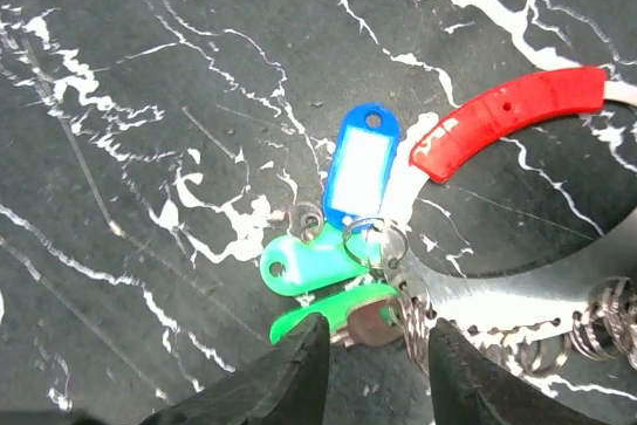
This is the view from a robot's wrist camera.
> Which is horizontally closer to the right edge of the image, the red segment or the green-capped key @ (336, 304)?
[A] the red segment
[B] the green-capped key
[A] the red segment
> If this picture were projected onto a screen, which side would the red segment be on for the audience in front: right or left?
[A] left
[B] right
[B] right
